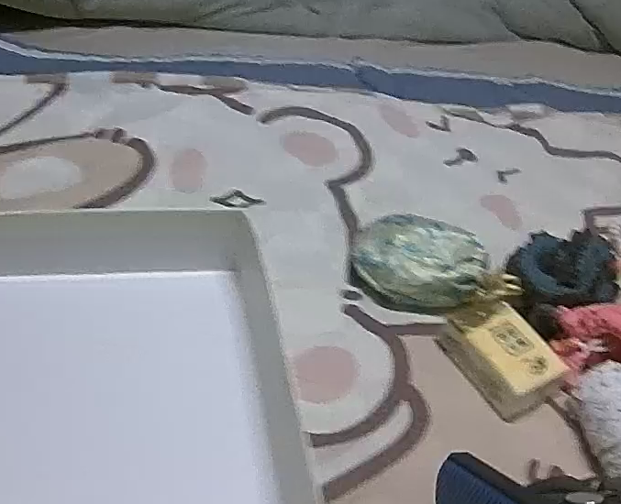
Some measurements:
The distance from the camera to the surface at (234, 63) exceeds that to the surface at (263, 158) by 116 mm.
The distance from the camera to the surface at (265, 199) exceeds that to the surface at (16, 302) by 111 mm.
The distance from the camera to the surface at (3, 115) exceeds that to the surface at (359, 265) by 75 mm.
